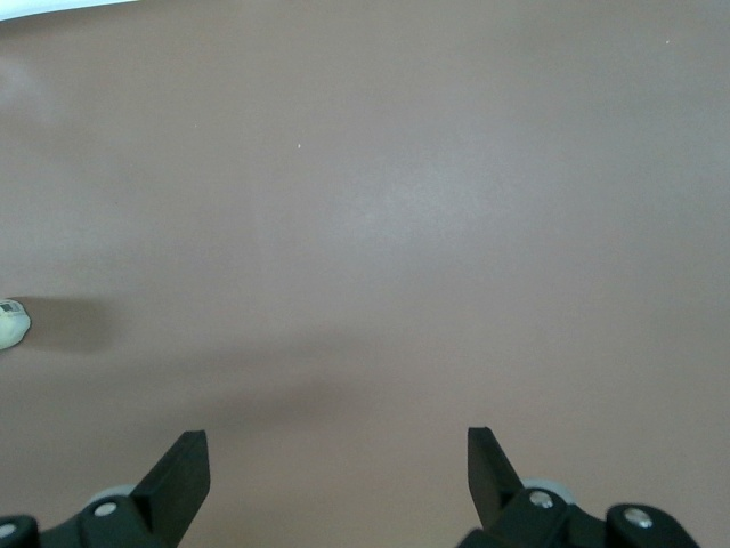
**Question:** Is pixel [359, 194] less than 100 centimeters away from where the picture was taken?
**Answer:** yes

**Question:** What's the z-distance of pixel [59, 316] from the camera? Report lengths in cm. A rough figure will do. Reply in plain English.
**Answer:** From the viewpoint of this photo, pixel [59, 316] is 65 centimeters away.

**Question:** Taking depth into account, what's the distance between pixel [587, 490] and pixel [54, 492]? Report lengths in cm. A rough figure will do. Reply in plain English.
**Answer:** A straight line from pixel [587, 490] to pixel [54, 492] would be 81 centimeters long.

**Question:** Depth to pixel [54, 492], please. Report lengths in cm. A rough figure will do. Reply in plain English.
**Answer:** The camera sees pixel [54, 492] at a depth of 66 centimeters.

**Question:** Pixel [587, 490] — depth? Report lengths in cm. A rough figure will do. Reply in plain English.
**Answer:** The range from the camera to pixel [587, 490] is 68 centimeters.

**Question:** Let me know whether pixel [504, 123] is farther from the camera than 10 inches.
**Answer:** yes

